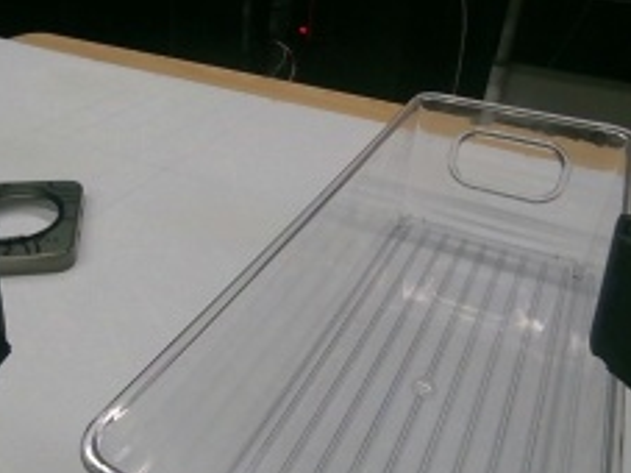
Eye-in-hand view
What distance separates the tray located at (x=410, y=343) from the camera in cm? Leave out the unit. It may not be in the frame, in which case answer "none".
26.5
